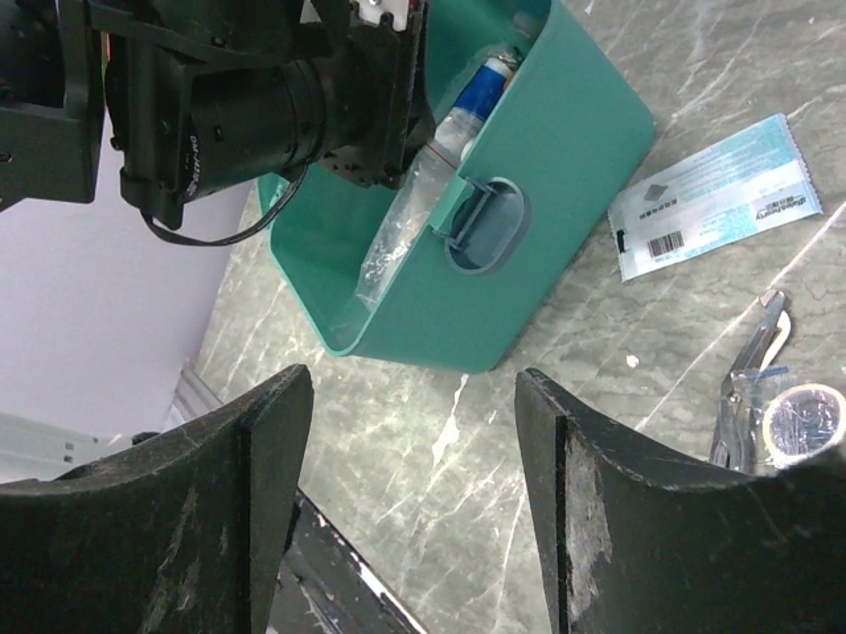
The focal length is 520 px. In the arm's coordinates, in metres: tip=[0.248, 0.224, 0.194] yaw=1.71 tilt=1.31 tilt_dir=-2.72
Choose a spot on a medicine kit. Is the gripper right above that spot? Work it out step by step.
Medicine kit: at (557, 198)
Where the gripper would land: (676, 421)
Gap right in the picture ≈ -0.027 m
Gap up in the picture ≈ 0.121 m
Picture right, in the arm's axes = (cos(yaw), sin(yaw)) = (cos(1.71), sin(1.71)) = (-0.139, 0.990)
Picture up, in the arm's axes = (-sin(yaw), cos(yaw)) = (-0.990, -0.139)
Move = gap right × picture right + gap up × picture up = -0.027 × (-0.139, 0.990) + 0.121 × (-0.990, -0.139) = (-0.116, -0.044) m
New position = tip + move = (0.248, 0.224) + (-0.116, -0.044) = (0.132, 0.180) m
Distance to move = √((-0.116)² + (-0.044)²) = 0.124 m
Lined up (within 0.02 m)? 0.124 ≥ 0.02, so no
